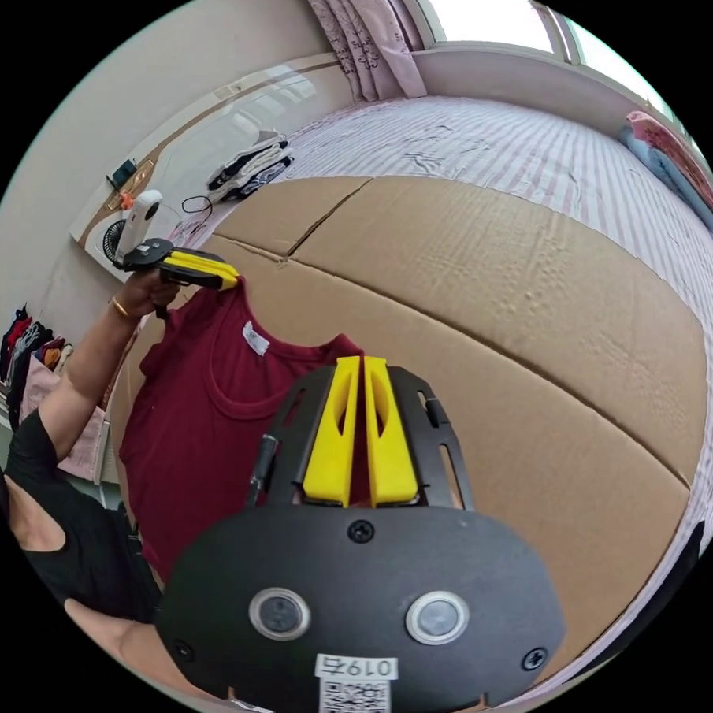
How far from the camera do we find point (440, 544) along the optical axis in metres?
0.039

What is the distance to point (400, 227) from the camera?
24.1 cm

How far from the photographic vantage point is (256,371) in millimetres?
221

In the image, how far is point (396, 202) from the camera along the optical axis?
0.264 meters

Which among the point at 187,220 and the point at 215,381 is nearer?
the point at 215,381

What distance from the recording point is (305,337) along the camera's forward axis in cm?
22.2

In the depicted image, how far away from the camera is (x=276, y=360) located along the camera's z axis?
217 mm

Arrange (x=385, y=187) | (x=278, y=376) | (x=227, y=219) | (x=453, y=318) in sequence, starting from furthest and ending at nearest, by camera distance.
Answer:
1. (x=227, y=219)
2. (x=385, y=187)
3. (x=278, y=376)
4. (x=453, y=318)

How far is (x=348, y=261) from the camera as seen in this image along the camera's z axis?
0.809ft

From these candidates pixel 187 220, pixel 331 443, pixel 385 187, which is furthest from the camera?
pixel 187 220

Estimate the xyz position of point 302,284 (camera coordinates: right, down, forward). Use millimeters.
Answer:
(-65, -89, 259)

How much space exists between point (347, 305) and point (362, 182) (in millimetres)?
276

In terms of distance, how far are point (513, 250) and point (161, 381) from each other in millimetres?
538

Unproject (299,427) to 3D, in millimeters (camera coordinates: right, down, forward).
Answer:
(-21, 26, 77)

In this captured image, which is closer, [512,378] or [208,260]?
[512,378]

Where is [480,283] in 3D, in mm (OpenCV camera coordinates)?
(114, -67, 179)

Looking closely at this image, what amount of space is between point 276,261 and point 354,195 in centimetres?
16.8

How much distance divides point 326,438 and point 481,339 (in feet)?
0.483

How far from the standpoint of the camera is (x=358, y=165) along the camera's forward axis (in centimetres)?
41.8

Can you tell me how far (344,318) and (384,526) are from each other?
0.189m

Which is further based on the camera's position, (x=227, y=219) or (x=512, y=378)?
(x=227, y=219)

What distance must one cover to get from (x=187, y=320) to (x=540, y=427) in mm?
496

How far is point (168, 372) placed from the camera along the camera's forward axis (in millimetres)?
296
